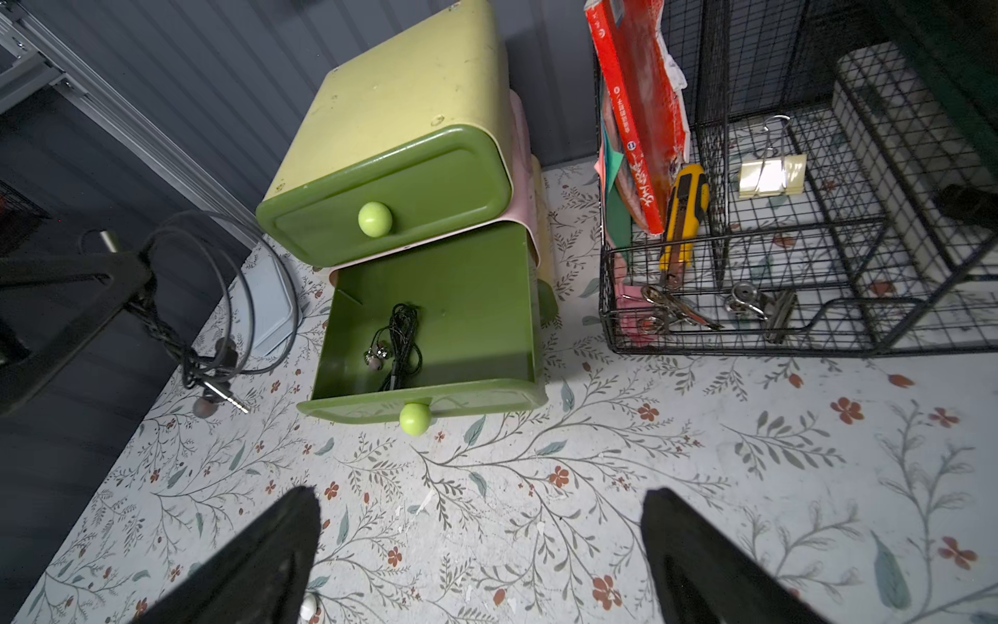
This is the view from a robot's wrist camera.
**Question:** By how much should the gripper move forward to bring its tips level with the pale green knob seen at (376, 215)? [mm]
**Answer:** 183 millimetres

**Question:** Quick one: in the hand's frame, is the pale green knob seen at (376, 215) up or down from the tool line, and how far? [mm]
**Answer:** up 31 millimetres

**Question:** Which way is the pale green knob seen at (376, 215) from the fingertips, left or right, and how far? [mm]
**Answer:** left 78 millimetres

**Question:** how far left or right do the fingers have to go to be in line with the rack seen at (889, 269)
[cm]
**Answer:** right 32.6 centimetres

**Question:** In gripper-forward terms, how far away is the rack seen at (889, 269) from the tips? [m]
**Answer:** 0.205 metres

